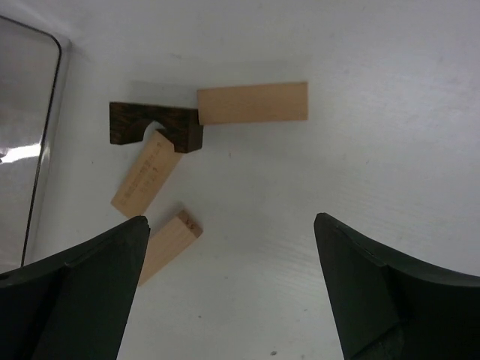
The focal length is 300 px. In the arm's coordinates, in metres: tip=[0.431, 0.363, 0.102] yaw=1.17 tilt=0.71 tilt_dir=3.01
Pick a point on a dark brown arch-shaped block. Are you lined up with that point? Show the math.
Dark brown arch-shaped block: pixel (130, 119)
Going straight down, the gripper lands at: (258, 188)
Gap right in the image ≈ -0.081 m
Gap up in the image ≈ 0.051 m
Image right, in the arm's axes = (cos(yaw), sin(yaw)) = (cos(1.17), sin(1.17)) = (0.390, 0.921)
Image up, in the arm's axes = (-sin(yaw), cos(yaw)) = (-0.921, 0.390)
Move = gap right * image right + gap up * image up = -0.081 * (0.390, 0.921) + 0.051 * (-0.921, 0.390) = (-0.079, -0.055) m
New position = tip + move = (0.431, 0.363) + (-0.079, -0.055) = (0.352, 0.308) m
Length of the move = sqrt((-0.079)^2 + (-0.055)^2) = 0.096 m
Lined up (within 0.02 m)? 0.096 >= 0.02, so no
